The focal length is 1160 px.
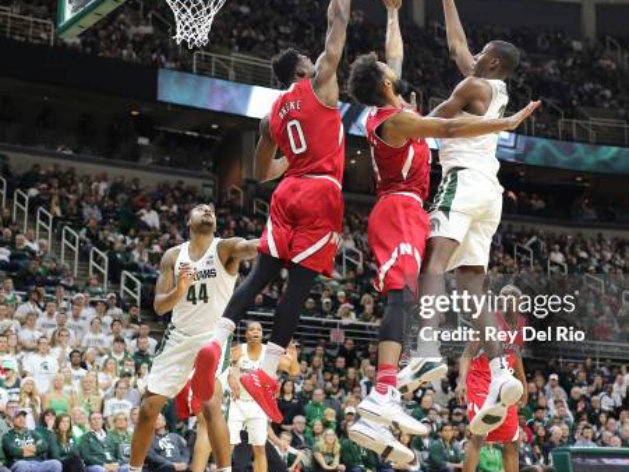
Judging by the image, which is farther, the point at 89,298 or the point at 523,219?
the point at 523,219

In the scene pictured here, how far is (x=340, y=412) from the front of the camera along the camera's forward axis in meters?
16.0

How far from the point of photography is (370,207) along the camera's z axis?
3160 cm

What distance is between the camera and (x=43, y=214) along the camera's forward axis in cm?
2293

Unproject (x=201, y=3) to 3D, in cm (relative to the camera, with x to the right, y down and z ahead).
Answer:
(-130, -267, 1334)

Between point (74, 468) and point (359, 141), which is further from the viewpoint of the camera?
point (359, 141)

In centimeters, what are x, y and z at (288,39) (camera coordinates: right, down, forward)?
(-70, -516, 3055)

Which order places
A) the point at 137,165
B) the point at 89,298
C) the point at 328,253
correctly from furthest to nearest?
1. the point at 137,165
2. the point at 89,298
3. the point at 328,253

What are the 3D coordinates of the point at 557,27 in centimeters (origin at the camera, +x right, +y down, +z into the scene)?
(778, -669, 3707)

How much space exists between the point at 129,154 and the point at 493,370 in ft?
71.7

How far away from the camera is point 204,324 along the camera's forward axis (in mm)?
8649

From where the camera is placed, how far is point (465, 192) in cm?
744

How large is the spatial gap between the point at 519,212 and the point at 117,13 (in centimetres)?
1240

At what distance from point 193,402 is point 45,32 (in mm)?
18951

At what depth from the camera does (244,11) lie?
30.5 m

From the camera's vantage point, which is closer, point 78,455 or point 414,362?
point 414,362

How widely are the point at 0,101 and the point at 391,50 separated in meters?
21.0

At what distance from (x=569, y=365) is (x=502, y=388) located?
13910mm

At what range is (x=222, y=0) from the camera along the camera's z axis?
1352 cm

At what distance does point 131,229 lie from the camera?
2248 centimetres

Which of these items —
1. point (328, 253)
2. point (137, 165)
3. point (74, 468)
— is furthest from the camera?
point (137, 165)

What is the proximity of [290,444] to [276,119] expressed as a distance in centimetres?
841

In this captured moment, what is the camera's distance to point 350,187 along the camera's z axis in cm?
3150
